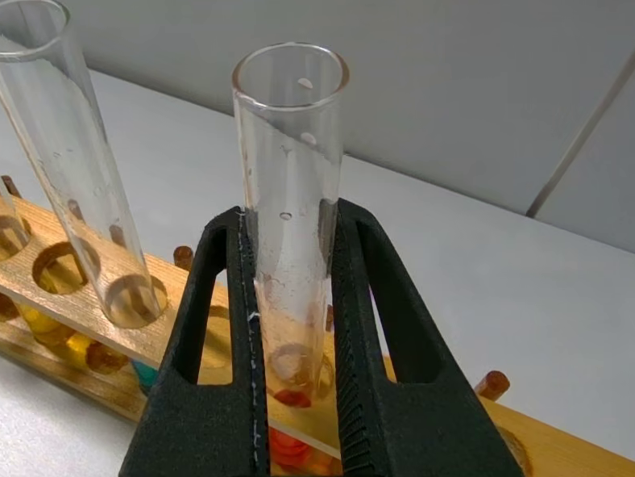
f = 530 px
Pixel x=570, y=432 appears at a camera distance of 25.8 centimeters.
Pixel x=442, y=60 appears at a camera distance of 29.4 centimeters.
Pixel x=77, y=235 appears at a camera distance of 12.4 centimeters.
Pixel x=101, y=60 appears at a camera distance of 39.1 centimeters.
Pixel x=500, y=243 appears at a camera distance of 32.9 centimeters.
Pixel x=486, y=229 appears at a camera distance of 33.5 centimeters.
